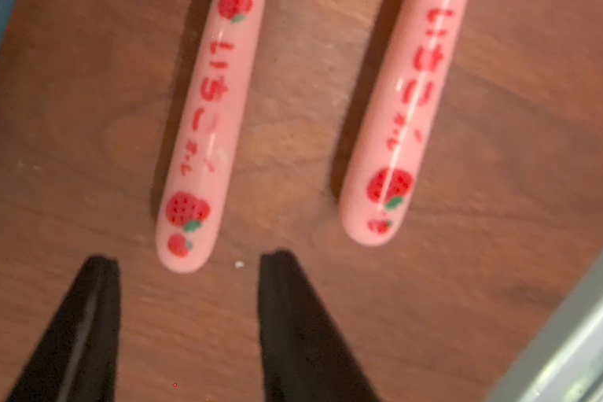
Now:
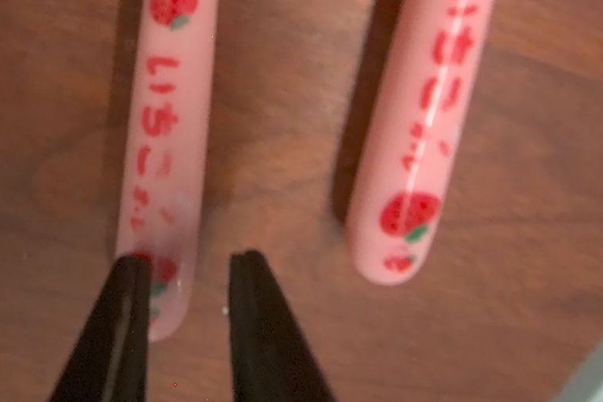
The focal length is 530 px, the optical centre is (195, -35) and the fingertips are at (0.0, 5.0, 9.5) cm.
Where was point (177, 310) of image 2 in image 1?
[206, 244]
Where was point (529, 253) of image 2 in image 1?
[482, 243]
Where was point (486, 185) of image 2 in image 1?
[450, 179]
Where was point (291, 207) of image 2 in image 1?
[298, 180]
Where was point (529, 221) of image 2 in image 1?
[483, 215]
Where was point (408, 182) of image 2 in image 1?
[391, 160]
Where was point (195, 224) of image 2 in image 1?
[227, 177]
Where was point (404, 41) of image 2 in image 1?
[394, 51]
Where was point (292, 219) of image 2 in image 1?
[297, 191]
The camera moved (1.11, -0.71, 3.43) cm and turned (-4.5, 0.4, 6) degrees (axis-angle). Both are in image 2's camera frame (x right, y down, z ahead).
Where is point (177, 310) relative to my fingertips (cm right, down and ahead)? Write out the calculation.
Same point in image 1: (206, 244)
Lens distortion: small
With the camera's turn undone = (206, 244) rotated by (4.5, -0.4, -6) degrees = (228, 190)
Disparity in y = 190 − 310 = -120 px
Pixels from centre = 190 − (-35) = 225 px
Depth = (focal length × move down − pixels from centre × move ahead) / disparity = (530 × (-0.71) − 225 × 3.43) / (-120) = (-376.3 − 771.75) / (-120) = -1148.05 / (-120) = 9.6 cm
Right of the camera ≈ -0.3 cm
Down from the camera ≈ 5.8 cm
Offset = (right, down, depth) − fingertips = (-0.3, 5.8, 9.6) − (0.0, 5.0, 9.5) = (-0.3, 0.8, 0.1) cm
Would closing now pinch that exact spot? yes
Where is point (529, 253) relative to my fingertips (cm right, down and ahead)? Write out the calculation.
Same point in image 1: (482, 243)
Lens distortion: small
With the camera's turn undone = (482, 243) rotated by (4.5, -0.4, -6) degrees = (492, 161)
Disparity in y = 161 − 253 = -92 px
Pixels from centre = 161 − (-35) = 196 px
Depth = (focal length × move down − pixels from centre × move ahead) / disparity = (530 × (-0.71) − 196 × 3.43) / (-92) = (-376.3 − 672.28) / (-92) = -1048.58 / (-92) = 11.4 cm
Right of the camera ≈ 7.2 cm
Down from the camera ≈ 5.8 cm
Offset = (right, down, depth) − fingertips = (7.2, 5.8, 11.4) − (0.0, 5.0, 9.5) = (7.2, 0.8, 1.9) cm
Would closing now pinch that exact spot? no
